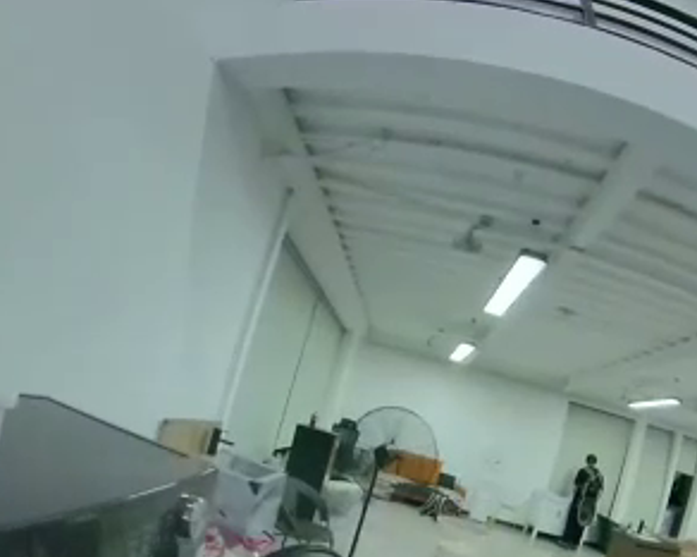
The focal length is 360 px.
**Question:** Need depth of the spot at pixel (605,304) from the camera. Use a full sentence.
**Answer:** The estimated depth of the spot at pixel (605,304) from the camera is 3.076 metres.

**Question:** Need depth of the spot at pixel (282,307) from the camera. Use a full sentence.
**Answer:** The estimated depth of the spot at pixel (282,307) from the camera is 3.181 metres.

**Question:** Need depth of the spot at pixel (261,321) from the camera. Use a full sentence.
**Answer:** The estimated depth of the spot at pixel (261,321) from the camera is 2.804 metres.

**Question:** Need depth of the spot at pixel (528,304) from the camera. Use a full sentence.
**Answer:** The estimated depth of the spot at pixel (528,304) from the camera is 3.635 metres.

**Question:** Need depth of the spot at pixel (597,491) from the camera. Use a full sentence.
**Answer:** The estimated depth of the spot at pixel (597,491) from the camera is 4.438 metres.

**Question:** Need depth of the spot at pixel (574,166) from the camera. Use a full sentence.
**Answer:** The estimated depth of the spot at pixel (574,166) from the camera is 1.921 metres.

